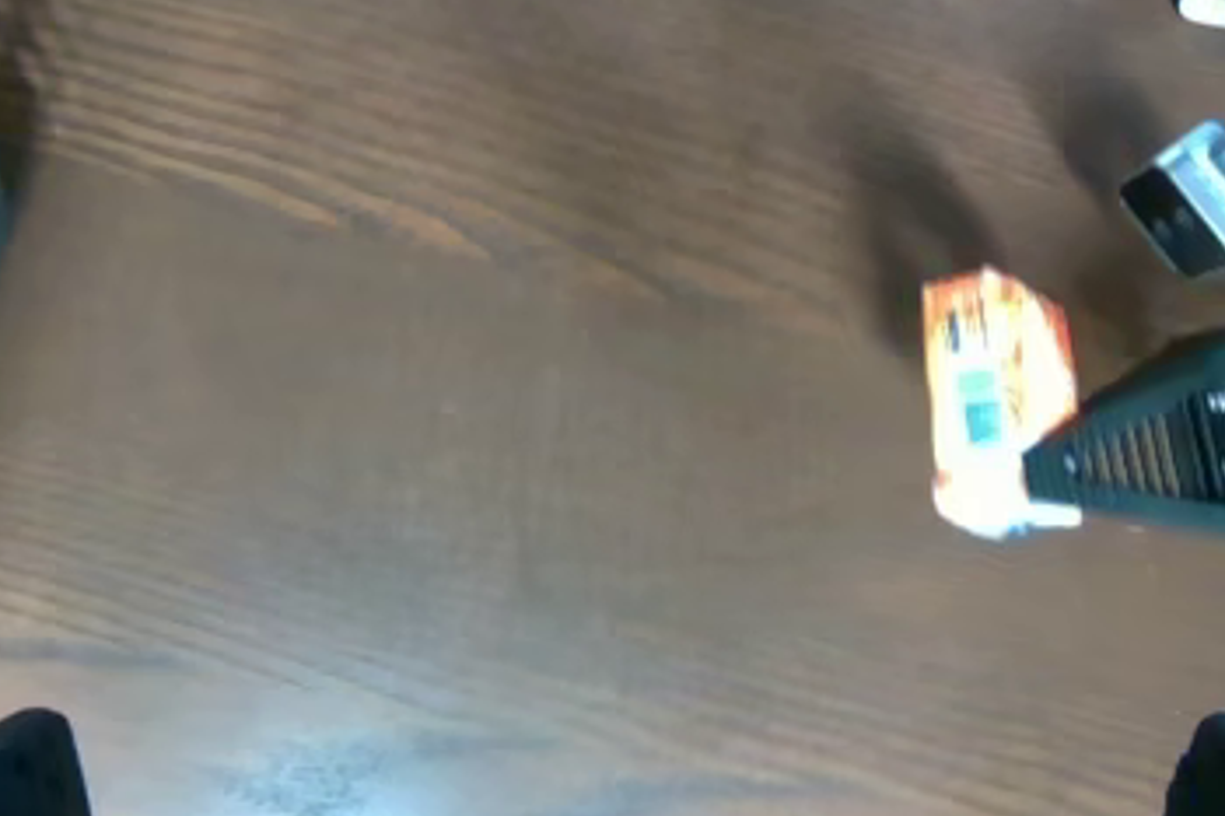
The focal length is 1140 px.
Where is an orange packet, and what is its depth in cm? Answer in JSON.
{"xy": [1002, 351], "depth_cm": 35.7}
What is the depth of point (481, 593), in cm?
44.9
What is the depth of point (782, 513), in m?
0.466
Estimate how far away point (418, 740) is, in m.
0.438
